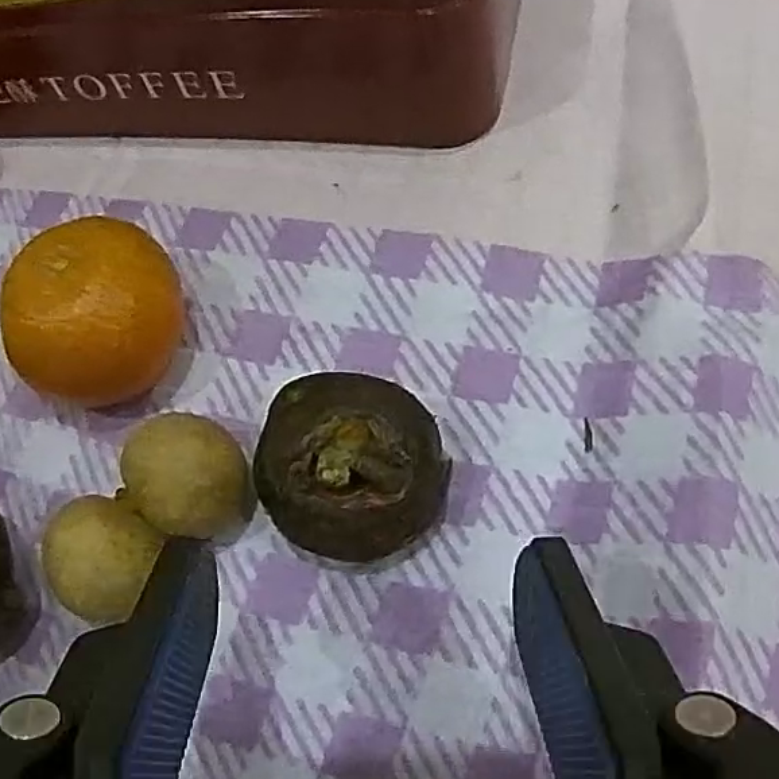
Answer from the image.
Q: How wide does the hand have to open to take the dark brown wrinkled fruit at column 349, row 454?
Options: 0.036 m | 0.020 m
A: 0.036 m
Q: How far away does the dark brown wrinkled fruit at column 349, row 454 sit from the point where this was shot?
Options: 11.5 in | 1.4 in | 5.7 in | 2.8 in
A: 5.7 in
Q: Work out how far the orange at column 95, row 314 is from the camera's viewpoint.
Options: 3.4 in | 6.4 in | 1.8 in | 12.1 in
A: 6.4 in
